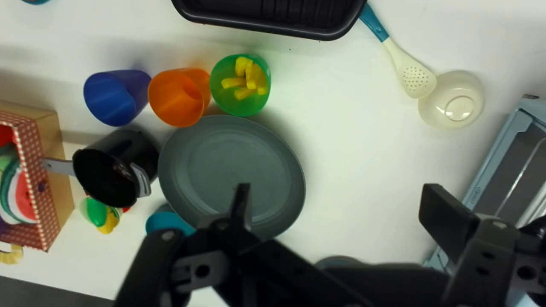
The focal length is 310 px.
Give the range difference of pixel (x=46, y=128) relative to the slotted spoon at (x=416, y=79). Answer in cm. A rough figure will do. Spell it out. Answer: Eleven centimetres
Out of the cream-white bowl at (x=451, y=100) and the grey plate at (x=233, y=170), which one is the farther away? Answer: The grey plate
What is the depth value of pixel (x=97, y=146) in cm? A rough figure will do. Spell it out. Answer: Forty-seven centimetres
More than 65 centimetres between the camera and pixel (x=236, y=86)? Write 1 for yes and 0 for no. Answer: 0
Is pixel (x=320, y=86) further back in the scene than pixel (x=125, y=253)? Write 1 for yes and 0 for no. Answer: 0
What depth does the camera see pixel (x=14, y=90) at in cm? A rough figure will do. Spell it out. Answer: Fifty-four centimetres
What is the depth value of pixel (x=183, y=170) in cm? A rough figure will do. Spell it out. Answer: Fifty-six centimetres
